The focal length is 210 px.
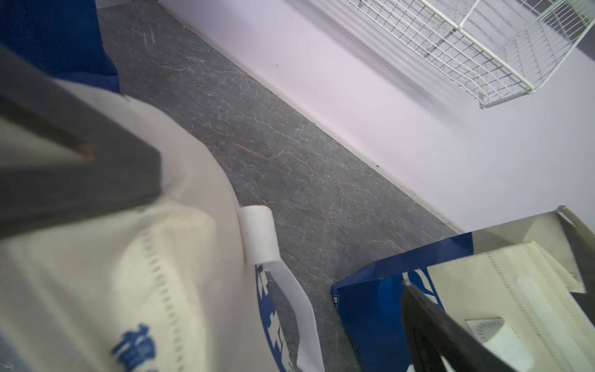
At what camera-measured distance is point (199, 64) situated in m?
0.477

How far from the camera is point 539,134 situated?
0.371 meters

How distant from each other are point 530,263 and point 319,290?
10.03 inches

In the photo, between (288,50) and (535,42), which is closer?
(535,42)

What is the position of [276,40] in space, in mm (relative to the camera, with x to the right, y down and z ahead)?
(-52, -305, 486)

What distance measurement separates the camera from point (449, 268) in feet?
0.640

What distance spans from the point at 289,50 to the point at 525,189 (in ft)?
1.905

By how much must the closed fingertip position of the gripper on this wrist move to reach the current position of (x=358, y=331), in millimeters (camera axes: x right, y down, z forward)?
(81, 143, 192)

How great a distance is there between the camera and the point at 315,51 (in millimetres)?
464

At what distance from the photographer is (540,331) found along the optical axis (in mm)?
151

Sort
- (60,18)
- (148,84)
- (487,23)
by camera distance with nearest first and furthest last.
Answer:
(60,18) → (487,23) → (148,84)

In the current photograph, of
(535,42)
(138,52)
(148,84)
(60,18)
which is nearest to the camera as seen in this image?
(60,18)

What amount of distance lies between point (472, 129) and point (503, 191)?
6.22 inches

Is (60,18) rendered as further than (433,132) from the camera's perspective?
No

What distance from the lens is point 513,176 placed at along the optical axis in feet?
1.407

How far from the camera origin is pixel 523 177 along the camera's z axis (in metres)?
0.422

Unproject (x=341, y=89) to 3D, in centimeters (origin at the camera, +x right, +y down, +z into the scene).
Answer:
(10.0, -19.9, 48.8)

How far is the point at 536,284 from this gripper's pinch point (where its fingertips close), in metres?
0.186

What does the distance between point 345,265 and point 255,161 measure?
0.820 feet

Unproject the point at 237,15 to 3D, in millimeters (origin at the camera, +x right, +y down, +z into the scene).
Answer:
(-145, -362, 488)

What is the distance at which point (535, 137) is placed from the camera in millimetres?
376

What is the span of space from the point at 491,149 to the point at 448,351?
19.92 inches

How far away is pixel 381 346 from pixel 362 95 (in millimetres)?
434

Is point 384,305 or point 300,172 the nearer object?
point 384,305

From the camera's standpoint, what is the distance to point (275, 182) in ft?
1.327

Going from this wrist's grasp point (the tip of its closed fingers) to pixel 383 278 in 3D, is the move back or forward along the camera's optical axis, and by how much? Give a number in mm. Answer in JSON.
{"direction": "forward", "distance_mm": 161}

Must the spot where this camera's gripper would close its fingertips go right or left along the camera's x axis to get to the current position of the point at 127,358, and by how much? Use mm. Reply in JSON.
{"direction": "left", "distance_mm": 32}
